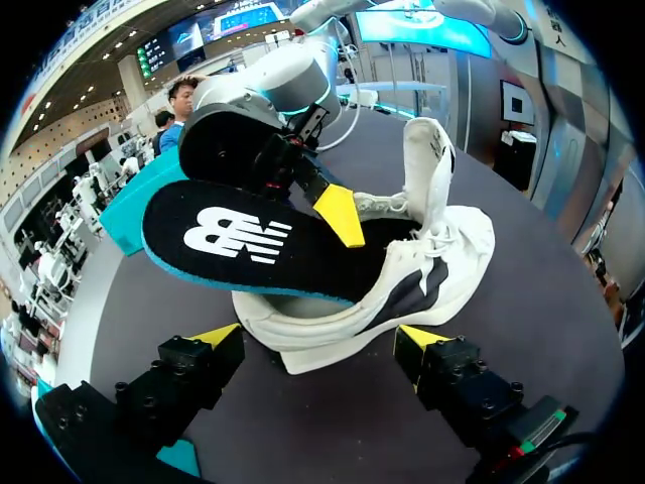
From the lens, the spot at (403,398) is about 145 mm away.
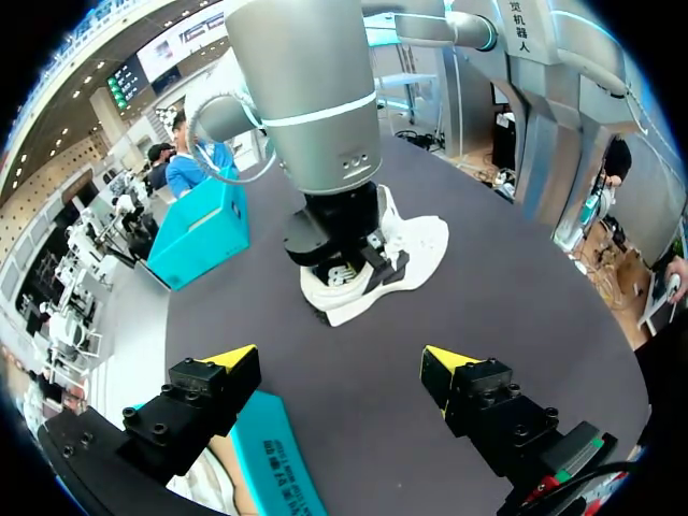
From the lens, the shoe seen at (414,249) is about 361 mm away.
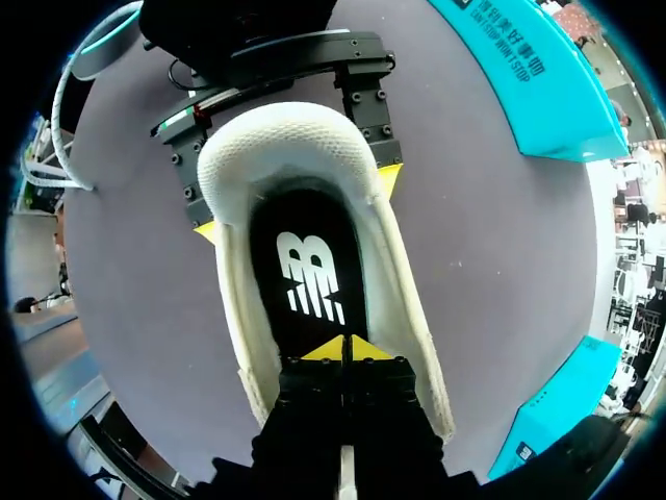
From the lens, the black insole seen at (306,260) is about 119 mm away.
